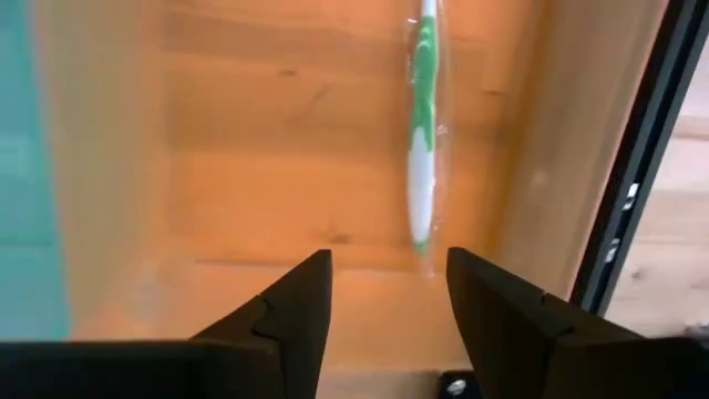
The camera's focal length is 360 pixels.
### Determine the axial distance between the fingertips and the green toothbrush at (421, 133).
roughly 0.087 m

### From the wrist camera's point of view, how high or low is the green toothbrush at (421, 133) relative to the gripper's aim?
up by 0.022 m

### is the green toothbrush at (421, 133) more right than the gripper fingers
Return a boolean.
true

